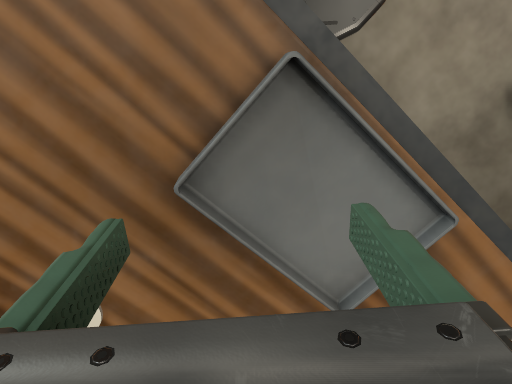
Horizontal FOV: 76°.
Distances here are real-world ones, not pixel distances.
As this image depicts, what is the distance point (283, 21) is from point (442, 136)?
1.299 meters

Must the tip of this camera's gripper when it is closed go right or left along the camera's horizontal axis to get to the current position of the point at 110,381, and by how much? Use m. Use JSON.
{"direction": "left", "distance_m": 0.019}

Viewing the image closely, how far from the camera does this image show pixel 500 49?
128.6 centimetres

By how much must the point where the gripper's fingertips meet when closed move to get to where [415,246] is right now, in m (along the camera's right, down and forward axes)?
(0.067, 0.002, -0.043)

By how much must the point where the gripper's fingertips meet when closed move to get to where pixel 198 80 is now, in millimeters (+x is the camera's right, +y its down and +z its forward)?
(-60, -152, 227)

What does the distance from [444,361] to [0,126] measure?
500 millimetres

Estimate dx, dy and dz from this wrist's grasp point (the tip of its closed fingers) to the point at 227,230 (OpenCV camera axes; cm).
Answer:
(-2.9, 3.2, 26.5)

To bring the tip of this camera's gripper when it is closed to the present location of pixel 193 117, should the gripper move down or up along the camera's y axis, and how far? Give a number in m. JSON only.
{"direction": "up", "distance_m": 0.111}

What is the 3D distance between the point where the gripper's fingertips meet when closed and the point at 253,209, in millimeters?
285

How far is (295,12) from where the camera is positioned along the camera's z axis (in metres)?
0.367

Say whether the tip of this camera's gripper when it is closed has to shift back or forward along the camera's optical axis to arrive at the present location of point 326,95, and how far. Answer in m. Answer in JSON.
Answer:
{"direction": "forward", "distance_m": 0.231}

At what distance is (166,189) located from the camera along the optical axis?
1.443 ft

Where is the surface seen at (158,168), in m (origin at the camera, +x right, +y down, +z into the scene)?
(-0.129, -0.031, 0.428)

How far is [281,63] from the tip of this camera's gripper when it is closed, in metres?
0.251

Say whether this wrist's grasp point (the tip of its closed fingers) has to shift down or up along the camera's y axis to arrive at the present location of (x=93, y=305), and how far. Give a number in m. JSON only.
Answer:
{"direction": "down", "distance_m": 0.025}

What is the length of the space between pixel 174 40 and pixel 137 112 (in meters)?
0.096

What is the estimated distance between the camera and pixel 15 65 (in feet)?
1.232

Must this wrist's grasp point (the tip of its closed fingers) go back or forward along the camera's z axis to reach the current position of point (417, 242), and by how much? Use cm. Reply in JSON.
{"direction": "back", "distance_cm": 4.0}

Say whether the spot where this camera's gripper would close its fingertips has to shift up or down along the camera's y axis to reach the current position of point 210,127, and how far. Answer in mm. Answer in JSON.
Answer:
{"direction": "up", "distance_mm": 100}

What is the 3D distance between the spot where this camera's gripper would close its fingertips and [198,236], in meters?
0.318
